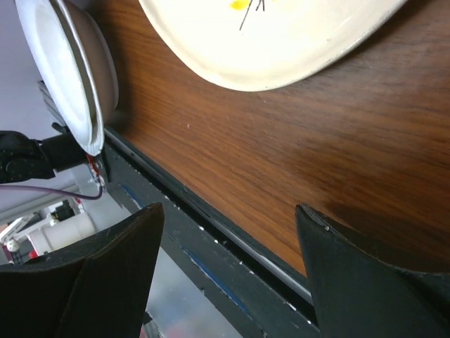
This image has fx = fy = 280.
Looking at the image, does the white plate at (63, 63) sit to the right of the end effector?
no
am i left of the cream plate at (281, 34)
yes
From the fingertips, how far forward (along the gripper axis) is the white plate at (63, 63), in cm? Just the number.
23.1
